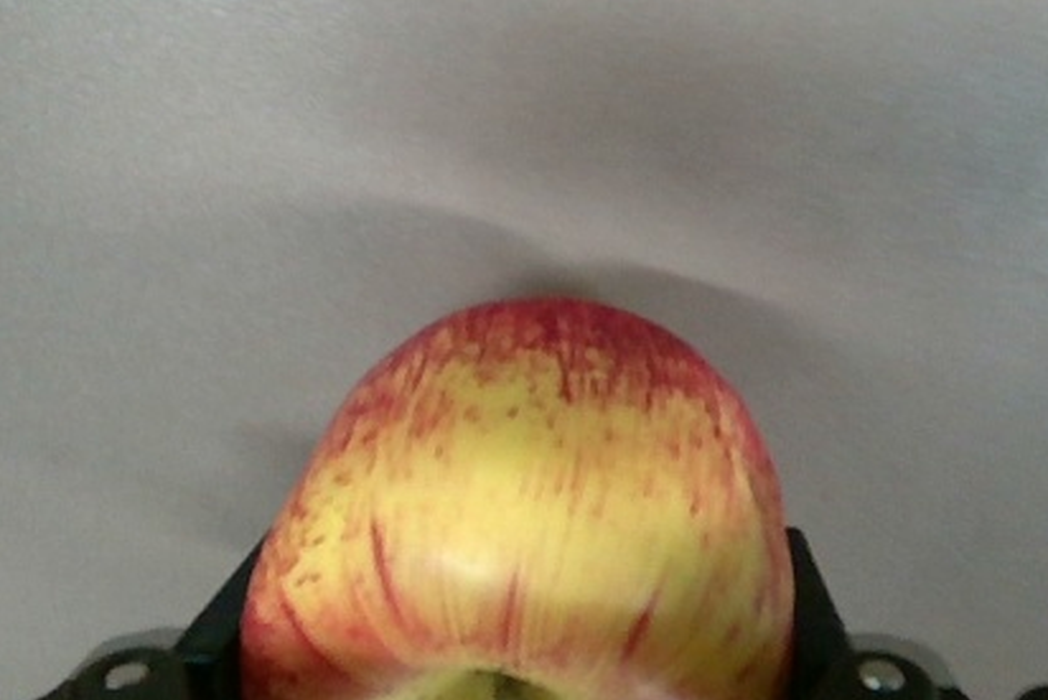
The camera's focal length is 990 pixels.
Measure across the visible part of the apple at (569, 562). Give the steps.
Physical span ≈ 6.5 cm
Endpoints: (258, 562), (789, 562)
Apparent span = 789 - 258 = 531 px
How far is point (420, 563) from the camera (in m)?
0.107
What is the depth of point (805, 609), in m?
0.129
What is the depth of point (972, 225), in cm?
17.8
